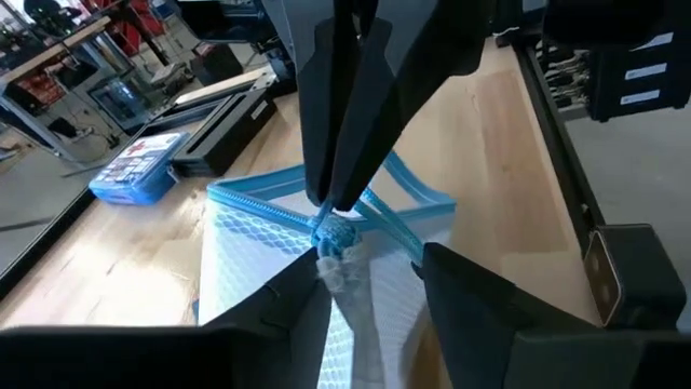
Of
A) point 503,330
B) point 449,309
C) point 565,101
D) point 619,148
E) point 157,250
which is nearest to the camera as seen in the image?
point 503,330

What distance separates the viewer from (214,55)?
3154 mm

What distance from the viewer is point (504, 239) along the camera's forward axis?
27.2 centimetres

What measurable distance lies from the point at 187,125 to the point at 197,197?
0.297 metres

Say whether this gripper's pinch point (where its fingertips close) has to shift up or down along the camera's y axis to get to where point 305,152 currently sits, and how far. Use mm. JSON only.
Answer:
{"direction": "up", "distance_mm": 32}

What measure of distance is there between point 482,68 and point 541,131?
15.9 cm

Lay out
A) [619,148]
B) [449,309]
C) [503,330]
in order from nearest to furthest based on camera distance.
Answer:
[503,330]
[449,309]
[619,148]

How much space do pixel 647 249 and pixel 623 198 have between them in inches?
44.88

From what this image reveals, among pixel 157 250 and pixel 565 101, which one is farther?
pixel 565 101

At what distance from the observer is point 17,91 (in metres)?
2.938

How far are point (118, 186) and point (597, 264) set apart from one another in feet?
1.987

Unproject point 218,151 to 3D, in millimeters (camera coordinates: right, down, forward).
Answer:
(-189, -66, 512)

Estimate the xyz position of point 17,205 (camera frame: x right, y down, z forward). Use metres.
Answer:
(-3.020, 0.080, 3.166)

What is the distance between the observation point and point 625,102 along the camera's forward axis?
53.1 centimetres

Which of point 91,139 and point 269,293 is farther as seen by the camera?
point 91,139

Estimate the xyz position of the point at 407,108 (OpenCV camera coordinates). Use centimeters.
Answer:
(1.8, -2.7, 10.5)

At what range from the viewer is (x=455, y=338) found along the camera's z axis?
82mm

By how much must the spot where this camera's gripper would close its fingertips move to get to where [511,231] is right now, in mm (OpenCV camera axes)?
(119, 8, 165)

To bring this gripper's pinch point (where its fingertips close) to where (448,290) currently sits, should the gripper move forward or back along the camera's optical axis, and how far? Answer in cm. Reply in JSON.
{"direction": "back", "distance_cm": 2.5}

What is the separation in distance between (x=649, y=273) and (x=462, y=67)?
0.144 m

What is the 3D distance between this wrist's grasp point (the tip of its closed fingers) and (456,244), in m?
0.193

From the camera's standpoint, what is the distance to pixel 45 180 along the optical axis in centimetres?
339.9

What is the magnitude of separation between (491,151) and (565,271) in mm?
144

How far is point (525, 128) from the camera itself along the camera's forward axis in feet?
1.151

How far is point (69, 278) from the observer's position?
0.475 meters

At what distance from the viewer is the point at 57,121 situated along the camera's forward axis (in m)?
3.145

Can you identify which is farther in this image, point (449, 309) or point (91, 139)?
point (91, 139)
